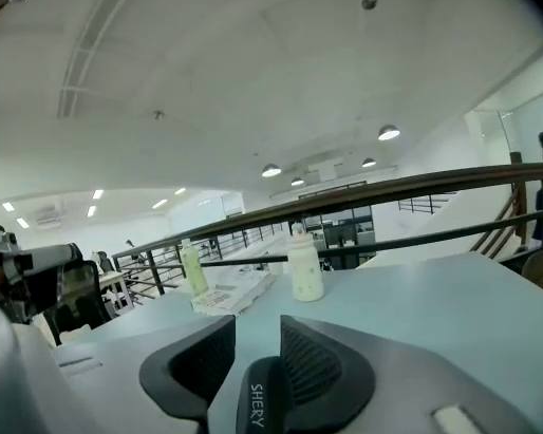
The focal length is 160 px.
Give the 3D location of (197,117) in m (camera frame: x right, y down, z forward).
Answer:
(-1.625, -2.300, 3.155)

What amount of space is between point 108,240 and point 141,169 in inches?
206.86

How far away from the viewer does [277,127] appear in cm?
436.2

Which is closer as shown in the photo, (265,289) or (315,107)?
(265,289)

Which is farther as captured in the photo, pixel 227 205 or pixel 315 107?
pixel 227 205

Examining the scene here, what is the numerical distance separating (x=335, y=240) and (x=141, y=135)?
883.9cm

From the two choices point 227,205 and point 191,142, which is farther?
point 227,205

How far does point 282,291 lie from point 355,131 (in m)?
6.204

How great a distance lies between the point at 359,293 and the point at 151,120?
3.897 metres

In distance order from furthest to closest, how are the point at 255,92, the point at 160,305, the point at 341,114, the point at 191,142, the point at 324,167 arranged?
1. the point at 324,167
2. the point at 341,114
3. the point at 191,142
4. the point at 255,92
5. the point at 160,305

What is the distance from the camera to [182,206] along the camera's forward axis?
7458 mm

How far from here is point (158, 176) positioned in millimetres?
3042

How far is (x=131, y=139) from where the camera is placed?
2.300 meters

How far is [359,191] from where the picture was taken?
1.842 ft

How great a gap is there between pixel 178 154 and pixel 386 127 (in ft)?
15.861

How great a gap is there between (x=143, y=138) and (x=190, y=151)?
3.999ft

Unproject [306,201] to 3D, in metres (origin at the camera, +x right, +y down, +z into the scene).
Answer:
(0.141, -0.064, 0.636)

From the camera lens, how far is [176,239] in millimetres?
1006

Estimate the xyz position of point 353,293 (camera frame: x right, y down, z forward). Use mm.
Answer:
(212, 187, 358)

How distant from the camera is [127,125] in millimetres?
2139

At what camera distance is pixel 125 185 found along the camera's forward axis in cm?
241.1

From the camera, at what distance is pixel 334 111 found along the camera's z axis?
3.931 meters

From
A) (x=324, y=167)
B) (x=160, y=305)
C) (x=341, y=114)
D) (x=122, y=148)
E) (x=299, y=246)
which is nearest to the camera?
(x=299, y=246)
